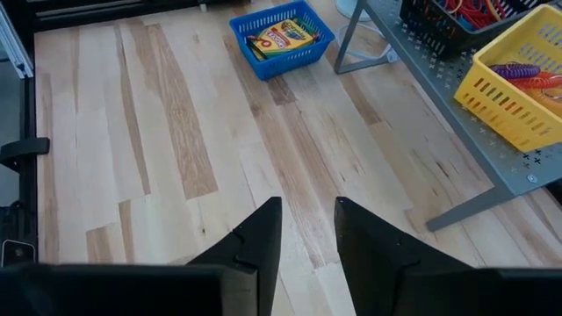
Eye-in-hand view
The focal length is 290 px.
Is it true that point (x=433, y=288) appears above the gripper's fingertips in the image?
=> no
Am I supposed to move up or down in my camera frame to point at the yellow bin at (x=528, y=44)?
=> up
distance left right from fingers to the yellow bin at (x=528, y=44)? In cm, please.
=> 28.2 to the right
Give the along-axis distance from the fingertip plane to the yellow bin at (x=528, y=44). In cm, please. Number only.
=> 26.8
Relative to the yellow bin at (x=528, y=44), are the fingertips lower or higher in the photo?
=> lower
